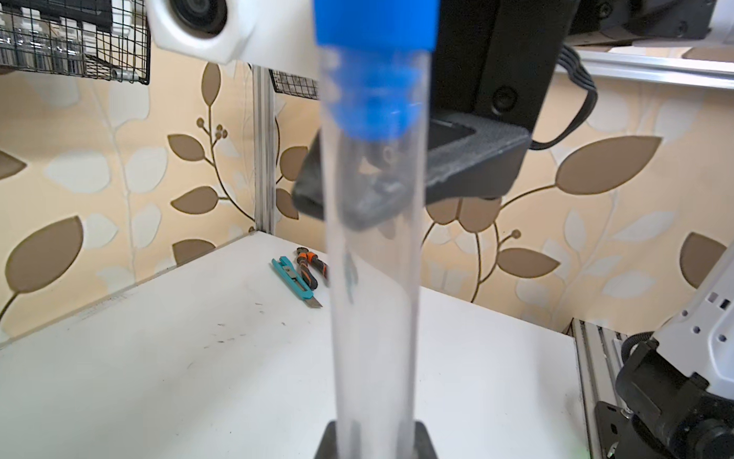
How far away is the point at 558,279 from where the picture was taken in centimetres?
64.7

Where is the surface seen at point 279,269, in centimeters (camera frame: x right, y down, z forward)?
(-16.5, 7.2, 67.1)

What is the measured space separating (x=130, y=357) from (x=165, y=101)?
0.393 metres

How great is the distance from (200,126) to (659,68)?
2.471ft

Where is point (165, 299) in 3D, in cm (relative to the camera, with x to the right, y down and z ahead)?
(-32.5, 10.7, 57.4)

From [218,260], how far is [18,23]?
1.465ft

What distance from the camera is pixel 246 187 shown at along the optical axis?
825 millimetres

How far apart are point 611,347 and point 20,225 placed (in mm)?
897

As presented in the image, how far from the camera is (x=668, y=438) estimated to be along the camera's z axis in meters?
0.305

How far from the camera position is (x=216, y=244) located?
779mm

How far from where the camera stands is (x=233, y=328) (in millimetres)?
529

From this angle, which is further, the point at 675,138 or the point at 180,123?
the point at 180,123

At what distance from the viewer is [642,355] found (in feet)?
1.101

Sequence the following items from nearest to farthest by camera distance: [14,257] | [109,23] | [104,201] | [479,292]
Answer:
[109,23] → [14,257] → [104,201] → [479,292]

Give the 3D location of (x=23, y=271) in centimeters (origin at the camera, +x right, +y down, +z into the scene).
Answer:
(-46.2, 5.4, 48.4)

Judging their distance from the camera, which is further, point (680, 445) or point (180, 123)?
point (180, 123)

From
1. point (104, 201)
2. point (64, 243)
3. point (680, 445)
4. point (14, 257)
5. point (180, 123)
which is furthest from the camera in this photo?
point (180, 123)

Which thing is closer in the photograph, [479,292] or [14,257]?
[14,257]

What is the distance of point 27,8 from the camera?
318 millimetres

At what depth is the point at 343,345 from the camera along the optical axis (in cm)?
6.5

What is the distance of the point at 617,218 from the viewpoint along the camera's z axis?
58.0 cm

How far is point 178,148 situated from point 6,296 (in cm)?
31.5

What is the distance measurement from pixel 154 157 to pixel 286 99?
0.304 meters
